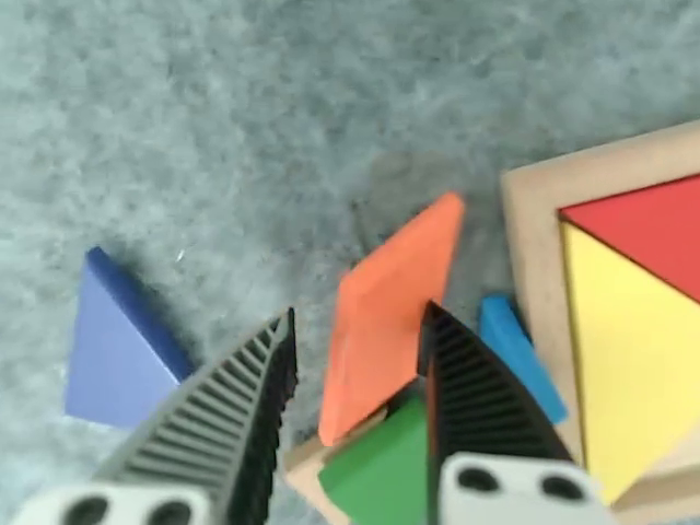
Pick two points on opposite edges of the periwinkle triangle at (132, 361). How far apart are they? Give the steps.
True size ~ 3.5 cm
Edge pixels: (123, 426), (143, 288)
Apparent size = sqrt((143 - 123)**2 + (426 - 288)**2) = 139 px
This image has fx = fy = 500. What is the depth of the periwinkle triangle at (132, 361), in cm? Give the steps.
Distance from the camera = focal length * true size / apparent size = 500 * 3.5 / 139 = 12.6 cm
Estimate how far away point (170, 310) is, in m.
0.12
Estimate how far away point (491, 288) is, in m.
0.12
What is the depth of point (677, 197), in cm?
10.3
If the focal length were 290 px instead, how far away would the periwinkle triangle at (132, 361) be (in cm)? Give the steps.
Distance from the camera = focal length * true size / apparent size = 290 * 3.5 / 139 = 7.3 cm
